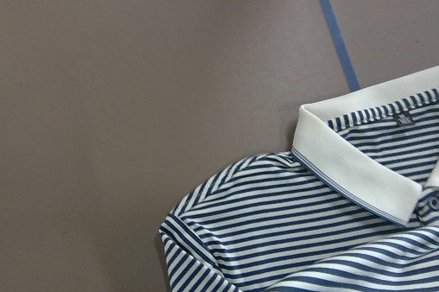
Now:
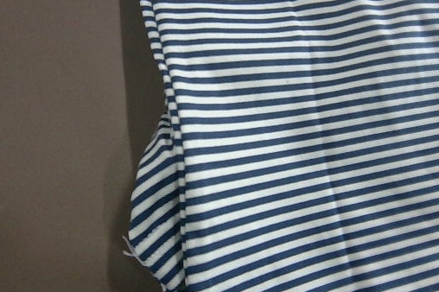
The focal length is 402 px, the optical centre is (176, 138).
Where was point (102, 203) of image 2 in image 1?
out of view
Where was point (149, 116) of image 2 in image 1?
out of view
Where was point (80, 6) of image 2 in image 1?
out of view
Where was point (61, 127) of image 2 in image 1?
out of view
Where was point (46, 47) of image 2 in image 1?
out of view
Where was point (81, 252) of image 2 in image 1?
out of view
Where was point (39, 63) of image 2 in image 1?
out of view
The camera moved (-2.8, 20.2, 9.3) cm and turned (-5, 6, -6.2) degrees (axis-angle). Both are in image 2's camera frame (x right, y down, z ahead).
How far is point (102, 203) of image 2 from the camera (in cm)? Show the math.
Match in image 1: out of view, so can't triangulate
Depth ≈ 18.1 cm
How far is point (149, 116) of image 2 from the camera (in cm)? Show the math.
Match in image 1: out of view, so can't triangulate
Depth ≈ 19.4 cm
